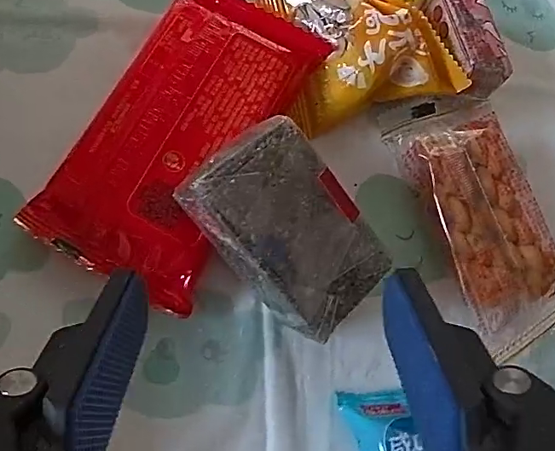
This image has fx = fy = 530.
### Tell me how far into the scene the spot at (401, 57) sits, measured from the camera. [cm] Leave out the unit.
18.2

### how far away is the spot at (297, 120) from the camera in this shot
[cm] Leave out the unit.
19.0

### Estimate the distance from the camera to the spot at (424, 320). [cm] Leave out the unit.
9.8

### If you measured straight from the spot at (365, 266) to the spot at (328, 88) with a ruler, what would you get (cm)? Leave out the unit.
6.9

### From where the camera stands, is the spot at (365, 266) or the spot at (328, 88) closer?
spot at (365, 266)

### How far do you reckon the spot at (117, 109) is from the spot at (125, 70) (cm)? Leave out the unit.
2.7

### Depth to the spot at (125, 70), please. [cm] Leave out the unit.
18.0

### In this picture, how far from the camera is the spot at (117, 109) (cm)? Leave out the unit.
16.1

